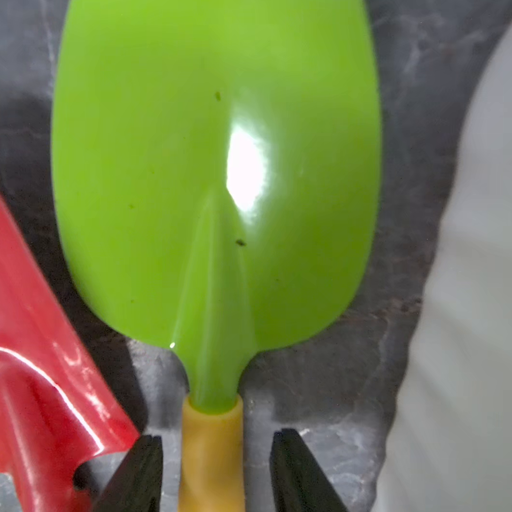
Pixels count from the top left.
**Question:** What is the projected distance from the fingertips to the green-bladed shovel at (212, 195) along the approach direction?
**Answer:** 1.0 cm.

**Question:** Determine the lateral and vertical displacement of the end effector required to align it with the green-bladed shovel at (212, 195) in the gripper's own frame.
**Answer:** Left 0.2 cm, then up 7.0 cm.

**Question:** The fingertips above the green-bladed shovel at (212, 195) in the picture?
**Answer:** No.

